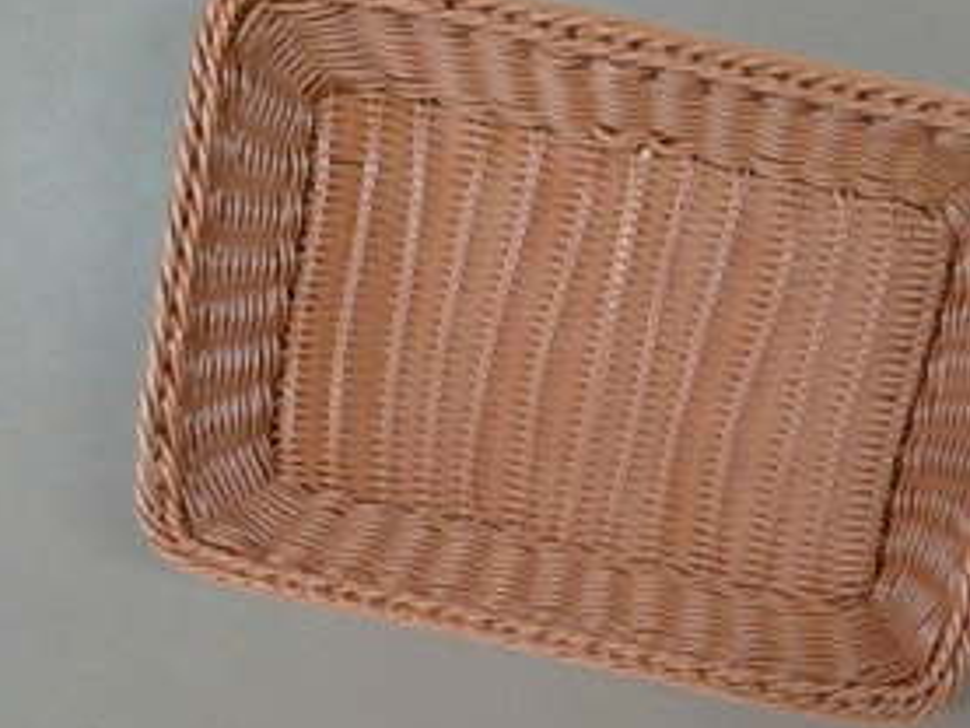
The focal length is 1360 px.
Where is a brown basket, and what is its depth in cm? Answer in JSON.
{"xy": [222, 337], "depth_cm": 55.9}
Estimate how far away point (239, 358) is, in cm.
57.1
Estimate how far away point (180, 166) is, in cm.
52.2
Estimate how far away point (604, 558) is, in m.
0.603
